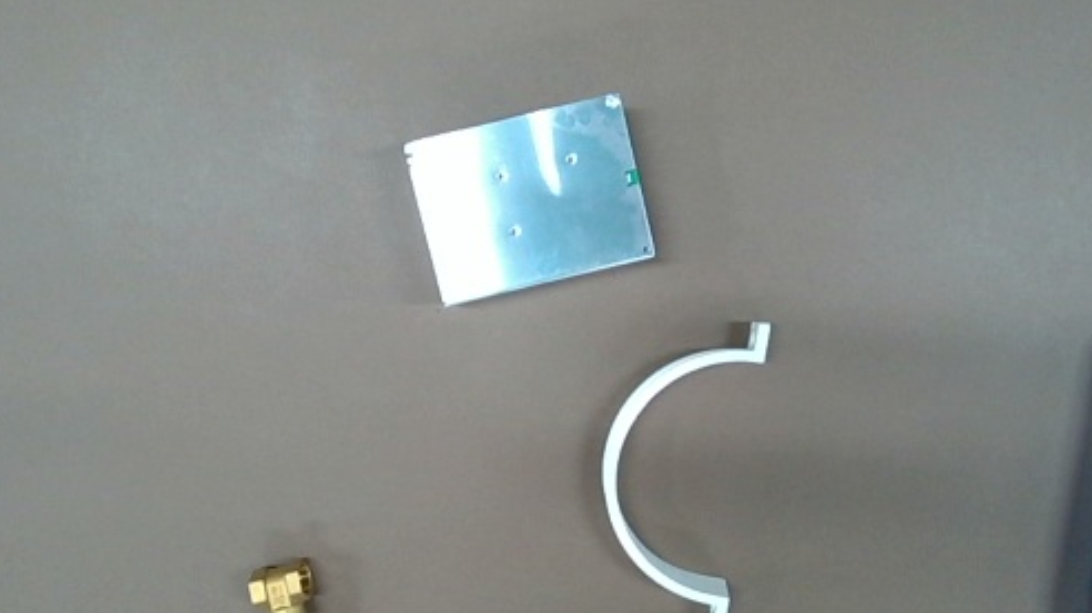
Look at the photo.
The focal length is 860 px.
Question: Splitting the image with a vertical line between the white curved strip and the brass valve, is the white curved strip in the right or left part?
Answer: Right

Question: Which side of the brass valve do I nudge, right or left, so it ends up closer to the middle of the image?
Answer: Left

